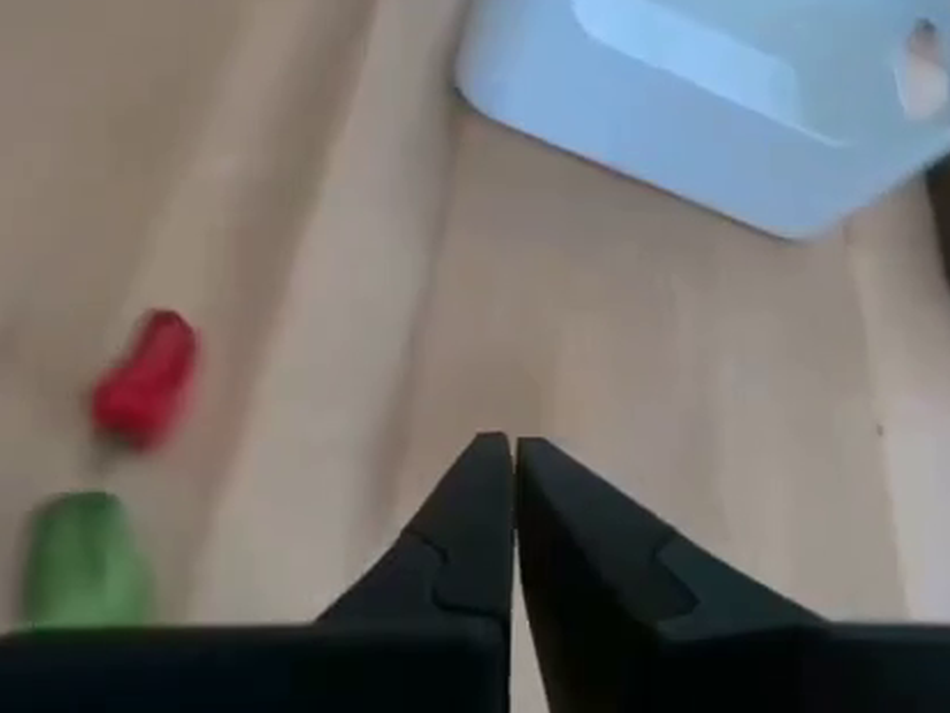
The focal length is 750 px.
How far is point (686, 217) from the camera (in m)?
0.317
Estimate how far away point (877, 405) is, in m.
0.303
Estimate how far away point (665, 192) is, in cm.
32.0
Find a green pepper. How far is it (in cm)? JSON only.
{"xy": [86, 573], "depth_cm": 16.7}
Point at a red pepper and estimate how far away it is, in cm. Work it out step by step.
Location: (139, 396)
Edge pixels: (118, 437), (178, 316)
Apparent size = sqrt((178 - 118)**2 + (437 - 316)**2) = 135 px
Actual size ~ 3.6 cm
Distance from the camera = focal length * actual size / apparent size = 750 * 3.6 / 135 = 20.0 cm
